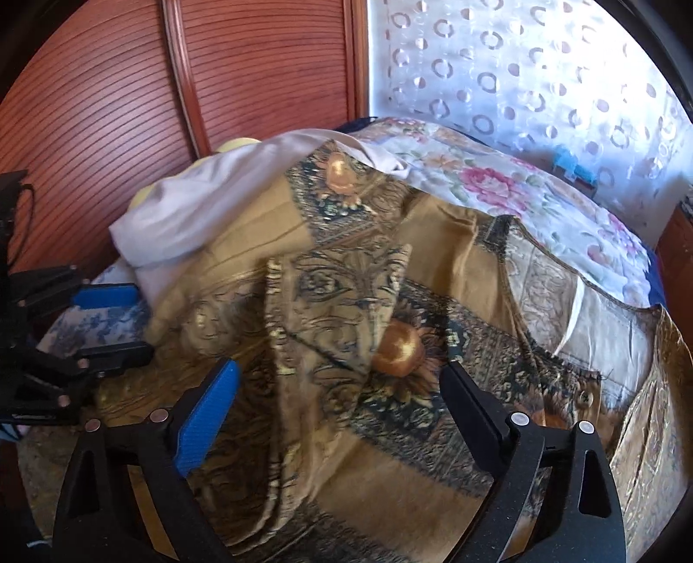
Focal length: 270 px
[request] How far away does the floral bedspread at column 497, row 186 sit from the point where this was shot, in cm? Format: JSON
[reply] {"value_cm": 73.2}
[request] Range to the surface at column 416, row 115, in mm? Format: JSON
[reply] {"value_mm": 1578}
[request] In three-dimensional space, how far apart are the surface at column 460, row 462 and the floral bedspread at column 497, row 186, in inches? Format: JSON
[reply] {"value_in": 35.5}
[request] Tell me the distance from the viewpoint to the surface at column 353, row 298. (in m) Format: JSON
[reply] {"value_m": 0.133}
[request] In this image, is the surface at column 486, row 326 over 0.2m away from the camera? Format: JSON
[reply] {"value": false}
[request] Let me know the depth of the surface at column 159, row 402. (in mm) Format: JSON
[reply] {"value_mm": 103}
